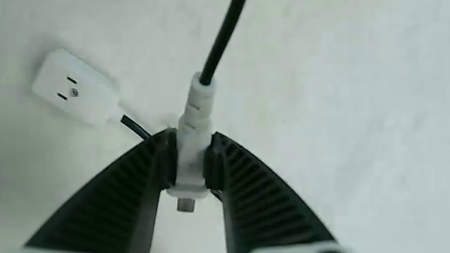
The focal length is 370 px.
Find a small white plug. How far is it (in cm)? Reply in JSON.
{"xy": [73, 86], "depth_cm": 22.9}
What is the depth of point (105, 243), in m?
0.084
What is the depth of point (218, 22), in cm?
23.9
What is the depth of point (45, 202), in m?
0.259
